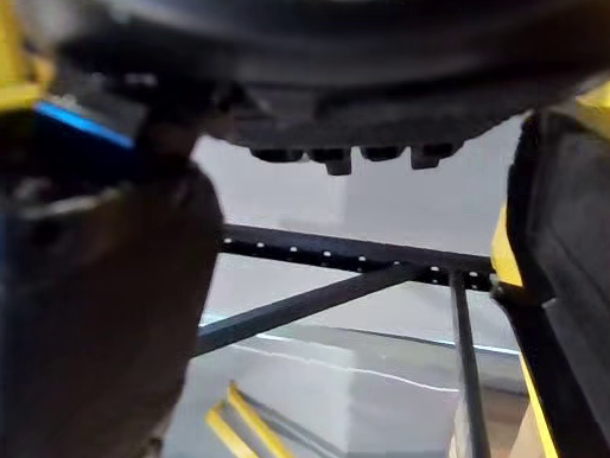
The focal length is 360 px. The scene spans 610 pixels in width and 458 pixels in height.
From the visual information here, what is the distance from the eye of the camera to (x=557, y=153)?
20.5 cm

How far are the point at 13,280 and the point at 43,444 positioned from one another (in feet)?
0.08

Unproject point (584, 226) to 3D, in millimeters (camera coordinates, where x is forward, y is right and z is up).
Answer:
(179, 142, 1)

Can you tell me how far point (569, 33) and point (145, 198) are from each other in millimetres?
63

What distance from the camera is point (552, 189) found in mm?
212

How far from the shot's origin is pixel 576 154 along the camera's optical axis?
0.19m

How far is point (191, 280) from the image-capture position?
0.193ft

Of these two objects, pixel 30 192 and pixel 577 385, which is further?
pixel 577 385

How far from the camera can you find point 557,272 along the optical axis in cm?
20.5

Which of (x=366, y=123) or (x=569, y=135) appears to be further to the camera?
(x=569, y=135)

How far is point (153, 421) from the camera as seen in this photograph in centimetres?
6.2

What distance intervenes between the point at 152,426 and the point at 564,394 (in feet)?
0.65

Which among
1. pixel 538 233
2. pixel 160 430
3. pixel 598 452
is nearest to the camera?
pixel 160 430

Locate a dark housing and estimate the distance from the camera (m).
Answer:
(596, 286), 0.168 m

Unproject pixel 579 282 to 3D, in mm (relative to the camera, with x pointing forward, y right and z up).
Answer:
(182, 142, -28)

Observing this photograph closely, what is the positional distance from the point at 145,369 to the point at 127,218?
0.081 feet

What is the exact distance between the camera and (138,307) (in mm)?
51

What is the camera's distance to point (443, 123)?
0.223 ft
